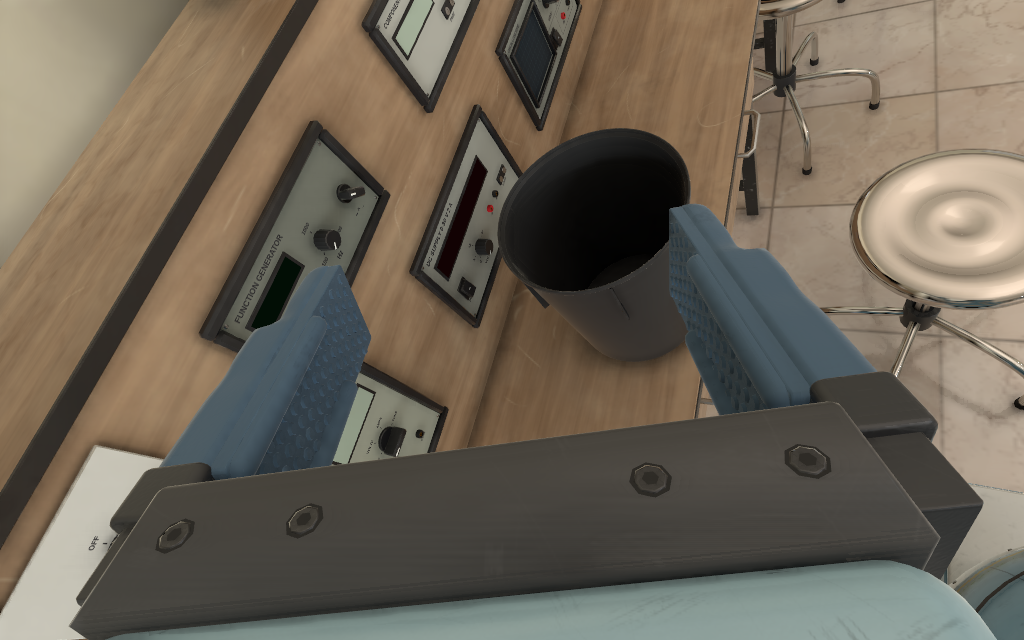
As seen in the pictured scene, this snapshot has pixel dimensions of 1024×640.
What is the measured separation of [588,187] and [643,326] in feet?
0.728

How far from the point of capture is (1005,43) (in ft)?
5.006

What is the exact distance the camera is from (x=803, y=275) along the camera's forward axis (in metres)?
1.489

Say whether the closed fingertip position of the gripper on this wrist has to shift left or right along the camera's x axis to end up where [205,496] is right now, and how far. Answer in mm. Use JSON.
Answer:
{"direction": "left", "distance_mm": 41}

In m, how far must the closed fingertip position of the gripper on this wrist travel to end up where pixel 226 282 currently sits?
0.421

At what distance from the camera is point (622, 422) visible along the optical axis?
756 millimetres

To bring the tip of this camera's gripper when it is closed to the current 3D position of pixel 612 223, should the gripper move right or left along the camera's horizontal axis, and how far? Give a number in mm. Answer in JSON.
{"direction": "right", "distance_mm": 160}

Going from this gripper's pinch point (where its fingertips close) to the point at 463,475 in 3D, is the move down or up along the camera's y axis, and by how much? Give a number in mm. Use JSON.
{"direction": "down", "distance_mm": 33}

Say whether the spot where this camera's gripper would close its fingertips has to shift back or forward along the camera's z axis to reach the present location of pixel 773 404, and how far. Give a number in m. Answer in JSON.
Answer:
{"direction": "back", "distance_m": 0.071}

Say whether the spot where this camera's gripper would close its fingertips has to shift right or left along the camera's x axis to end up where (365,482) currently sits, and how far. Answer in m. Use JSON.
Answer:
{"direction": "left", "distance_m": 0.018}

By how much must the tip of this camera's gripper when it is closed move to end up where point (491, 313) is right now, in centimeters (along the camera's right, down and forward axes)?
(-3.5, 0.1, 73.6)

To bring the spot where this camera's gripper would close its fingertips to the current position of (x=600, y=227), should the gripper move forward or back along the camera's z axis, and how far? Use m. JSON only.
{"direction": "forward", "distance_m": 0.653}

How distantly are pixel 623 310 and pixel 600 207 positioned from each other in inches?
9.23

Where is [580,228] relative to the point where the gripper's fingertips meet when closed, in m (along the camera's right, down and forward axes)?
(0.108, -0.130, 0.641)

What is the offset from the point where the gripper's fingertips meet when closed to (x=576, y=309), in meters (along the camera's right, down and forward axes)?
(0.080, 0.000, 0.470)

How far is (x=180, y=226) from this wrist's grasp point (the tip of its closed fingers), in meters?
0.411

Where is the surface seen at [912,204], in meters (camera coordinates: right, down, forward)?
(0.742, -0.214, 0.940)

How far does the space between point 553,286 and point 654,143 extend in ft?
0.832

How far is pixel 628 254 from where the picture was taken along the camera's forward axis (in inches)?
34.09

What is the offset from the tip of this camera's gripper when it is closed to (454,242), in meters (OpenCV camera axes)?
(-0.086, -0.105, 0.615)
